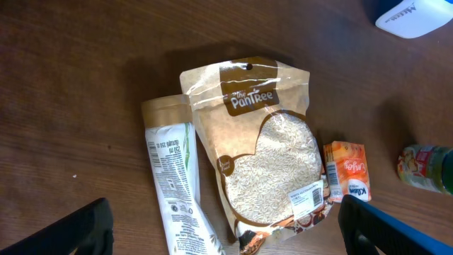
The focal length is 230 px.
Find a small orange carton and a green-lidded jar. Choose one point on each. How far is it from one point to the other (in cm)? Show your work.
Small orange carton: pixel (345, 159), depth ≈ 29.6 cm
Green-lidded jar: pixel (425, 161), depth ≈ 32.5 cm
Gap in the image plane ≈ 13.2 cm
Depth gap = 32.5 − 29.6 = 2.9 cm
Distance = √(gap in the image plane² + depth gap²) = √(13.2² + 2.9²) = 13.5 cm
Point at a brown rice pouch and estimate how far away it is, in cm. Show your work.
Position in the image: (248, 92)
Opposite edges: (238, 60), (297, 232)
Size in pixels = √((297 − 238)² + (232 − 60)²) = 182 px
True size ≈ 22.5 cm
Depth = focal length × true size / size in pixels = 230 × 22.5 / 182 = 28.4 cm
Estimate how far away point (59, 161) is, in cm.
22.6
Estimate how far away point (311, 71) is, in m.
0.32
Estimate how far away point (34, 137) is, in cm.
22.0
